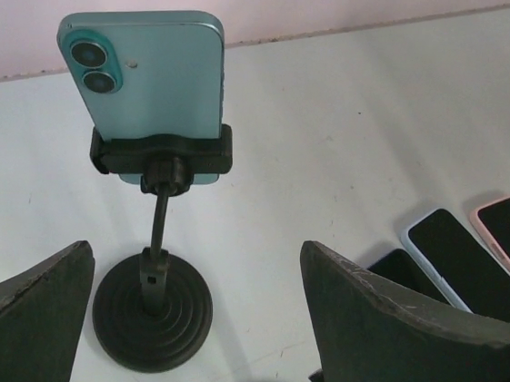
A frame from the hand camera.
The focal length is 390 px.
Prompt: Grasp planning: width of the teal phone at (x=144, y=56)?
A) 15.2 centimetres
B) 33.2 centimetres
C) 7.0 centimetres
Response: C

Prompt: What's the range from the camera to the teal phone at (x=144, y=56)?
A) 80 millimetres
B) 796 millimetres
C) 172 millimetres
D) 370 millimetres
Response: C

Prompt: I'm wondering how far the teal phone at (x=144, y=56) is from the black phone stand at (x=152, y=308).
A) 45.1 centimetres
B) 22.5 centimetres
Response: B

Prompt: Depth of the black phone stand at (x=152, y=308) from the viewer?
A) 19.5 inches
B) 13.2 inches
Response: B

